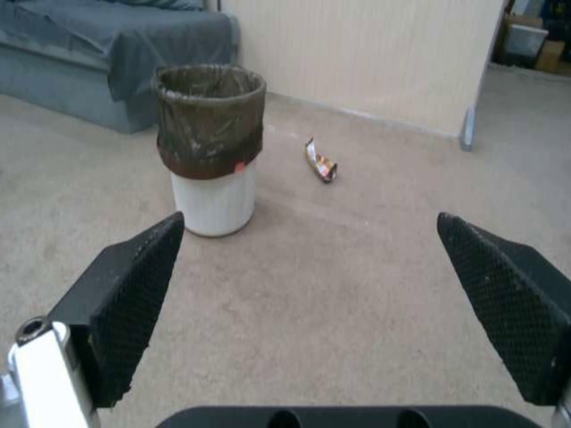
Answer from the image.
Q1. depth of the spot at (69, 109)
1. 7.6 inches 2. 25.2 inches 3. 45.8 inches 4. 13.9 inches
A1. 3

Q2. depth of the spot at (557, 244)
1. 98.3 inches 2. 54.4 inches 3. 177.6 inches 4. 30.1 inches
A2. 4

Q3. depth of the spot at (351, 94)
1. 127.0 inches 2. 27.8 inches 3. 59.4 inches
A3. 3

